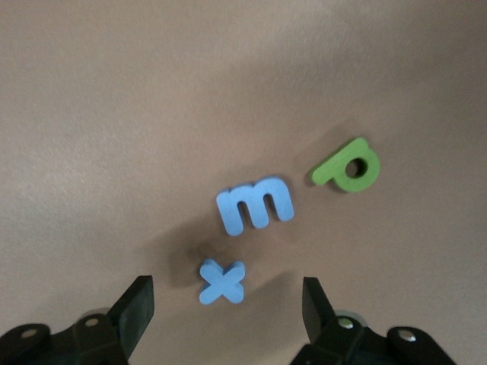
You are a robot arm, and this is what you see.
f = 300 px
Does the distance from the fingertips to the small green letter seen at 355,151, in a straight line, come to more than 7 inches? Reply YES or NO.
NO
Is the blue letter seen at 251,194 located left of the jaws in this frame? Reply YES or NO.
NO
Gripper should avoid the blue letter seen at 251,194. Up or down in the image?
down
